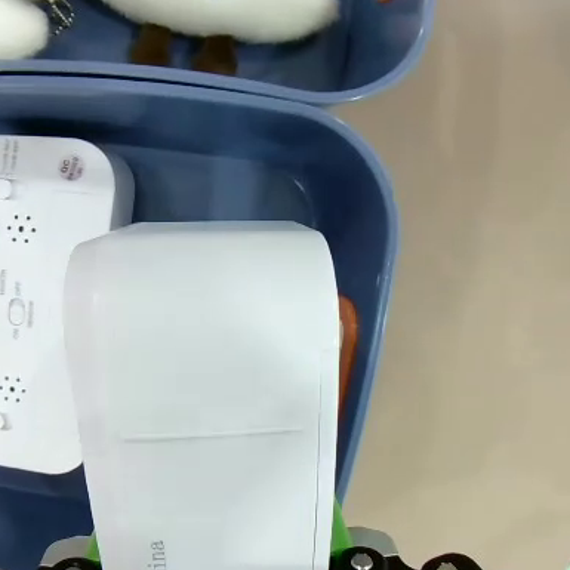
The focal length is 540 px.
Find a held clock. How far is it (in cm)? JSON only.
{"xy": [203, 453], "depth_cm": 9.1}
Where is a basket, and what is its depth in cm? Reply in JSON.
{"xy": [372, 216], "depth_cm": 16.7}
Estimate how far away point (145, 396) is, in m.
0.087
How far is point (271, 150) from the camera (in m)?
0.207
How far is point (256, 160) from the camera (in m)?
0.231
